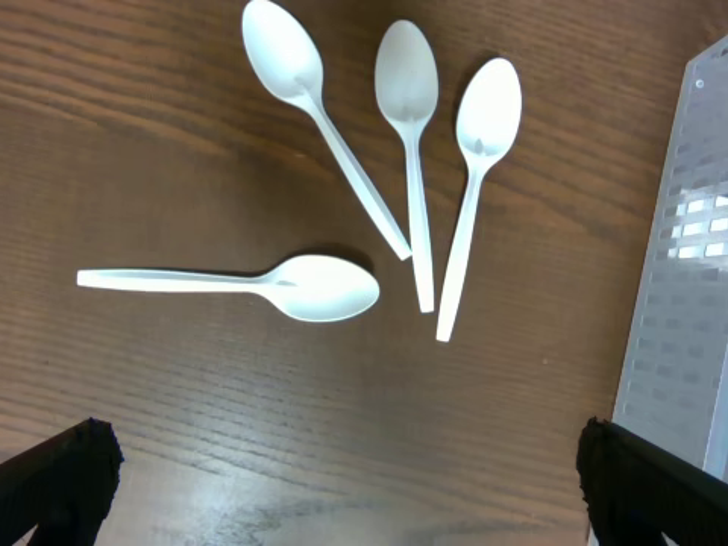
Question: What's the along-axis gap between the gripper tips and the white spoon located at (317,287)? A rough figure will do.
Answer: 18 cm

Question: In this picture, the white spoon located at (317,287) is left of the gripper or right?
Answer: left

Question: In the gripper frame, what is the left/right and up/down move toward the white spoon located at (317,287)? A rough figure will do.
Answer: left 1 cm, down 6 cm

